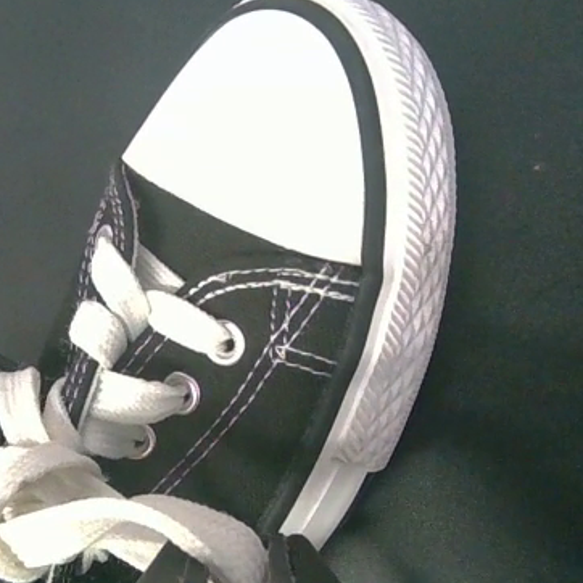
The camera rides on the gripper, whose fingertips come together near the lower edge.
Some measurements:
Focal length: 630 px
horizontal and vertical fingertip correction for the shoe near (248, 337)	right by 2 millimetres, up by 19 millimetres
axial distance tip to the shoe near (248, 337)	43 millimetres
